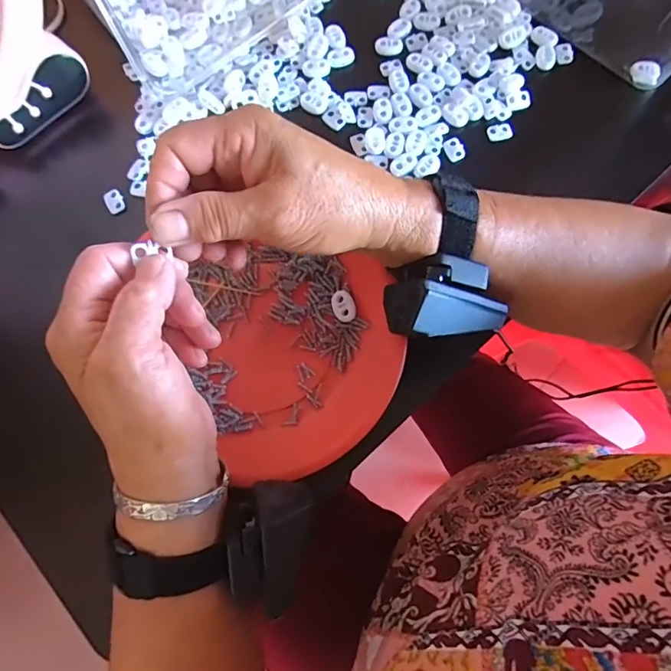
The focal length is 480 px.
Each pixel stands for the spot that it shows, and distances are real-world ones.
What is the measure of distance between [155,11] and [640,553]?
0.497m

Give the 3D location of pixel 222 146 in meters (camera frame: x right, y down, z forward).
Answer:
(-0.052, -0.088, 0.224)

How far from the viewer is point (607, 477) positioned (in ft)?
0.827

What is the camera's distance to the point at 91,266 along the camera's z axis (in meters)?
0.220

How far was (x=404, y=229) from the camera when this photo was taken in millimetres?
250

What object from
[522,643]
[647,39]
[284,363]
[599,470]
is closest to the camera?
[522,643]

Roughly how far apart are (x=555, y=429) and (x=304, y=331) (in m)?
0.395

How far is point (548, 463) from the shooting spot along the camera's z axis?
13.59 inches

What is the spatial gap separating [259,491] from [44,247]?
0.314 m

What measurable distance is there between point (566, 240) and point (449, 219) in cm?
7.5

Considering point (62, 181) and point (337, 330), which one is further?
point (62, 181)

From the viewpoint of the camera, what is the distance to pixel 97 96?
1.334 feet

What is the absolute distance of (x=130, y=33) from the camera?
1.242ft

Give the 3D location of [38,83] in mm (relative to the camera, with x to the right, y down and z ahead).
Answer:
(-217, -185, 353)

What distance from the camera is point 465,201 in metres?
0.256

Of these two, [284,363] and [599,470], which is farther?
[284,363]

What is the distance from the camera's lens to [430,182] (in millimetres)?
261

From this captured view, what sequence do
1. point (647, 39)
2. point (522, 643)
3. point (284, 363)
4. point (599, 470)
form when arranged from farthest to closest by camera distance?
point (647, 39) → point (284, 363) → point (599, 470) → point (522, 643)

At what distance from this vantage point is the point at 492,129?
383mm

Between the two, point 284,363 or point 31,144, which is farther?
point 31,144

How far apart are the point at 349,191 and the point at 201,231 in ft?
0.239

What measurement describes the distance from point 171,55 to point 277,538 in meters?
0.370

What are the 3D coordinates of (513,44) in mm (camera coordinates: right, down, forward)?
(146, -239, 395)
